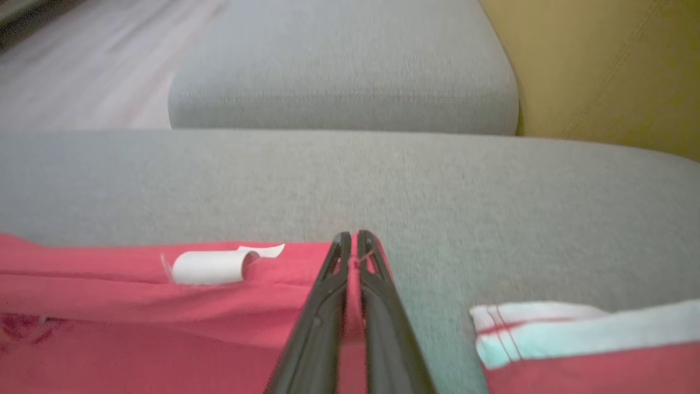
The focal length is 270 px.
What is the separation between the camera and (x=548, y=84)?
0.358m

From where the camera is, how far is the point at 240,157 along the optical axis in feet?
0.833

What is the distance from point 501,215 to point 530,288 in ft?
0.189

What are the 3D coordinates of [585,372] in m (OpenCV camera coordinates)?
(0.098, 0.064, 0.108)

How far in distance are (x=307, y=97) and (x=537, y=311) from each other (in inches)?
14.26

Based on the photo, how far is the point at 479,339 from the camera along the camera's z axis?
13.1 centimetres

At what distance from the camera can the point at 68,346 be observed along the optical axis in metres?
0.147

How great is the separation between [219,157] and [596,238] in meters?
0.315

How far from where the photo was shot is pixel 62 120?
968 millimetres

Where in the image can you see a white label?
[208, 266]

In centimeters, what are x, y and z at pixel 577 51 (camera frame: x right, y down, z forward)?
(27.2, -20.0, 31.0)

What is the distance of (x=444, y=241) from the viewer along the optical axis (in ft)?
0.608

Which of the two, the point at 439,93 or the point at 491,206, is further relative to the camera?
the point at 439,93

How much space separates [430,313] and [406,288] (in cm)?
2.0

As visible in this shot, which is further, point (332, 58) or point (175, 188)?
point (332, 58)

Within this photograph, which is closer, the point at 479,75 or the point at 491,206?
the point at 491,206

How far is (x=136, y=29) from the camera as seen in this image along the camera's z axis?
1.406 metres

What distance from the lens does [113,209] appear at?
0.217 meters
